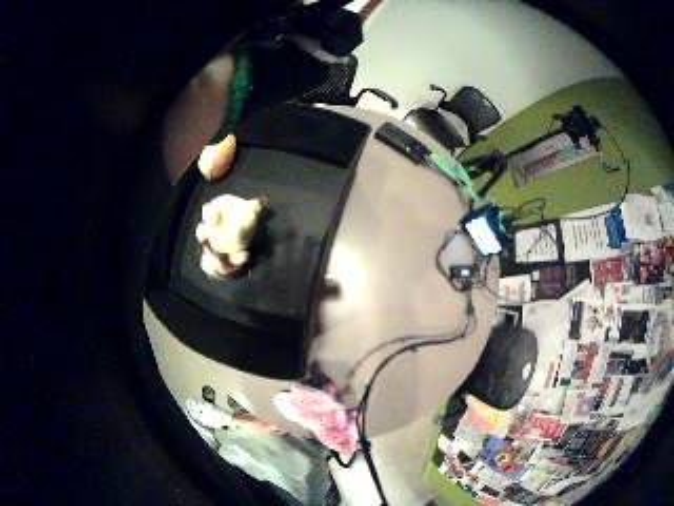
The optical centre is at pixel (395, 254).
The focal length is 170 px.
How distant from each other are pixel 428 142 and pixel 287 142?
0.424 metres

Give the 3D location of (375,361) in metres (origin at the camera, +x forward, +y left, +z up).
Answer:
(0.307, 0.040, -0.217)

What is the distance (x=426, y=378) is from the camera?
348mm

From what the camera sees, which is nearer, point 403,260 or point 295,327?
point 295,327

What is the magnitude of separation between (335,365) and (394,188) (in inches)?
15.99

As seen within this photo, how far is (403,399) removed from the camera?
0.314 m

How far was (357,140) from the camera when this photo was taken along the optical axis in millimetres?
266

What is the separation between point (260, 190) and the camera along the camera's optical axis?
25.1 centimetres

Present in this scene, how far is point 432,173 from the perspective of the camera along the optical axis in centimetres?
45.8

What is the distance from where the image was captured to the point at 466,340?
16.42 inches

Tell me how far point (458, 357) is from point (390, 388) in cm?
20.2

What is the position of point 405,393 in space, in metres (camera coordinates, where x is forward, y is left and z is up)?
(0.319, -0.023, -0.324)

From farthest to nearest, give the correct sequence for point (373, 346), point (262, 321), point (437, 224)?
point (437, 224) > point (373, 346) > point (262, 321)

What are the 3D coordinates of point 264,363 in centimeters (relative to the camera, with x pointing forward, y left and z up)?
(13.2, 15.0, -12.4)

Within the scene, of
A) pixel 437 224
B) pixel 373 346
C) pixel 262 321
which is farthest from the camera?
pixel 437 224

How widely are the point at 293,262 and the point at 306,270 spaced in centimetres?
2.7

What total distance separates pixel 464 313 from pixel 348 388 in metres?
0.341

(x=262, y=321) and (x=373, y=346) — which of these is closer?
(x=262, y=321)

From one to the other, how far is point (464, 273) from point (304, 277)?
0.353 metres

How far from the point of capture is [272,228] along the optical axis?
25.7 centimetres

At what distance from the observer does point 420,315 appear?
36.7 cm

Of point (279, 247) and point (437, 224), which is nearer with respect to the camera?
point (279, 247)

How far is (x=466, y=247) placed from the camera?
0.462m
